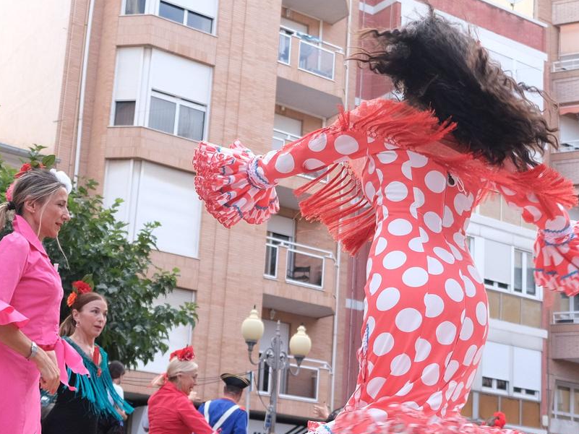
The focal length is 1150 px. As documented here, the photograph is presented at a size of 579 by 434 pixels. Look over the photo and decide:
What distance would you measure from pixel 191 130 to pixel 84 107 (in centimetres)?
263

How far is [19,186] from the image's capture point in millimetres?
5166

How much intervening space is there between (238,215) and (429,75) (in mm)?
946

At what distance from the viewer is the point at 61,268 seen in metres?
17.4

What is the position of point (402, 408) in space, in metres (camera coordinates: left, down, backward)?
(-0.33, 0.56, -3.29)

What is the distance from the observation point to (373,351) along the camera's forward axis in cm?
366

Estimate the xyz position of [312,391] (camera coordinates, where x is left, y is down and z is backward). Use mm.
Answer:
(-596, 4513, -29341)

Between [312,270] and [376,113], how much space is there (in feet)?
86.0

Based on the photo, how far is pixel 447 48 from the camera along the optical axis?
4.02m

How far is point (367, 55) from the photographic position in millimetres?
4153

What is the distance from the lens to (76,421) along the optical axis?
6540mm

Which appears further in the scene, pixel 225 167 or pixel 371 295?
pixel 225 167

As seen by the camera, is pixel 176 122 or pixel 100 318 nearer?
pixel 100 318

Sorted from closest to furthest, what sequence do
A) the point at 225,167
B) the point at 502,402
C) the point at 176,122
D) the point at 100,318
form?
the point at 225,167, the point at 100,318, the point at 176,122, the point at 502,402

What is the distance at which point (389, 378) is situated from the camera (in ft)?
11.8

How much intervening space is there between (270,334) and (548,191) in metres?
25.2

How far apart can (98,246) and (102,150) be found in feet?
30.8

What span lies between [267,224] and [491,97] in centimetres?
2624

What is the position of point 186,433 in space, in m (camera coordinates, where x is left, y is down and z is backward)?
(0.73, 1.54, -8.07)

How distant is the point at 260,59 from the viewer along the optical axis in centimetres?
3003

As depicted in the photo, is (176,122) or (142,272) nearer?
(142,272)

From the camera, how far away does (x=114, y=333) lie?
58.2 feet

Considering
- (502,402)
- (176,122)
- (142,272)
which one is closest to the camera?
(142,272)
